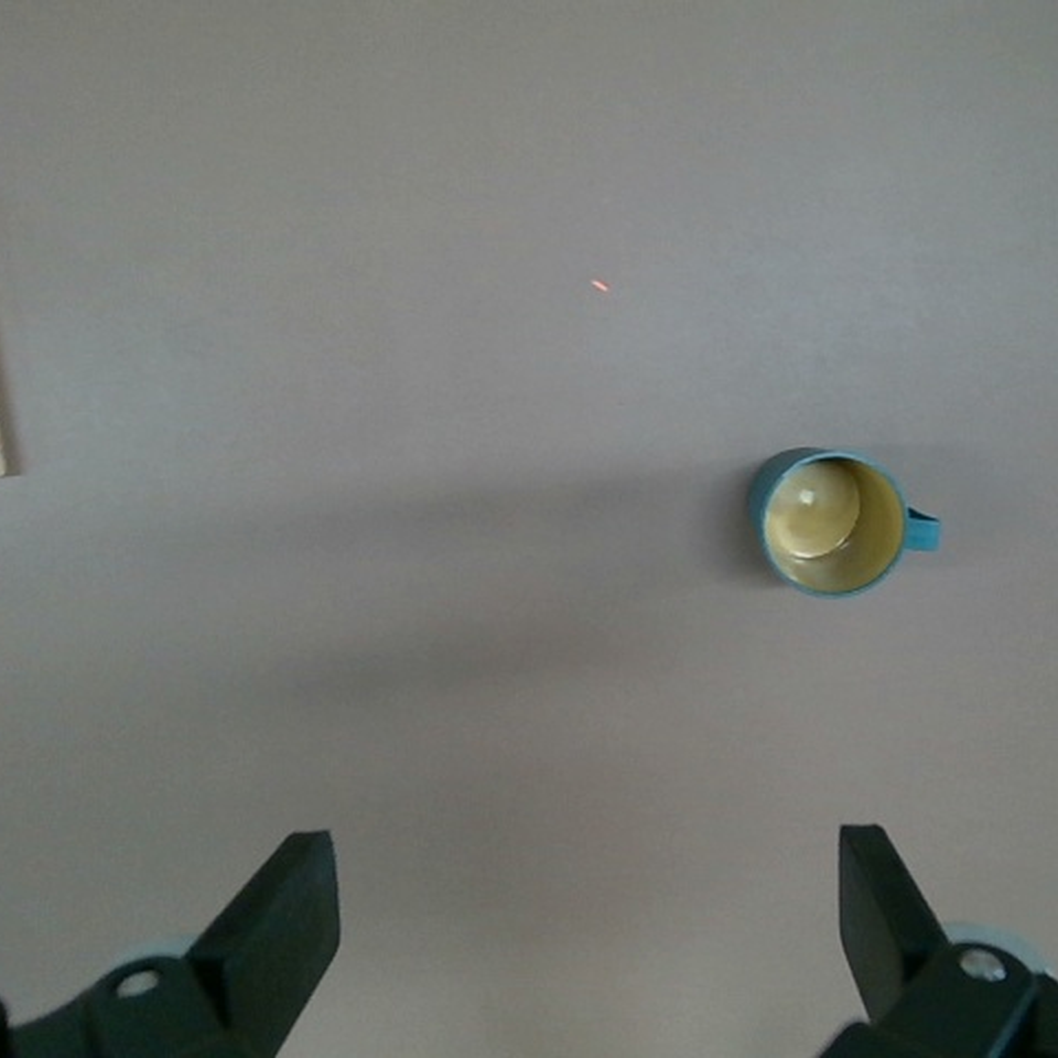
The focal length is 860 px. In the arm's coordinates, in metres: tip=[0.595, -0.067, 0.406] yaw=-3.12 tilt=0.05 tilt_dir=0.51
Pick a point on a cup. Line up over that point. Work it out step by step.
Cup: at (832, 519)
Spot straight below the gripper: (652, 534)
Offset right in the image: about 0.119 m
Offset up in the image: about 0.009 m
Image right, in the arm's axes = (cos(yaw), sin(yaw)) = (cos(-3.12), sin(-3.12)) = (-1.000, -0.022)
Image up, in the arm's axes = (-sin(yaw), cos(yaw)) = (0.022, -1.000)
Move = offset right * image right + offset up * image up = 0.119 * (-1.000, -0.022) + 0.009 * (0.022, -1.000) = (-0.119, -0.012) m
Goal = tip + move = (0.595, -0.067) + (-0.119, -0.012) = (0.476, -0.079) m
Length of the move = sqrt((-0.119)^2 + (-0.012)^2) = 0.120 m
Lined up before moving (within 0.02 m)? 0.120 >= 0.02, so no
